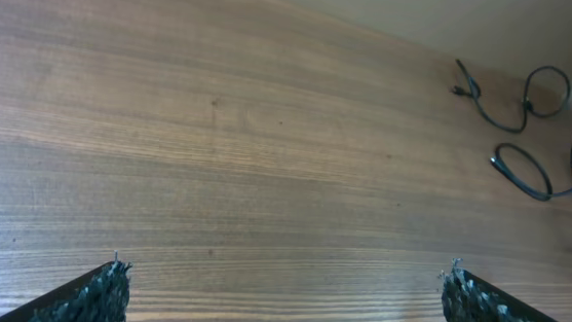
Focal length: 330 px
- Need depth of point [293, 242] from the camera.
- 31.9 centimetres
- Need depth of point [408, 14] from the camera.
- 65.4 centimetres
- Need depth of point [401, 79] from the camera.
- 59.4 centimetres
- Need depth of point [148, 239] from the camera.
- 27.1 centimetres
- Need depth of point [204, 290] from the camera.
- 26.3 centimetres
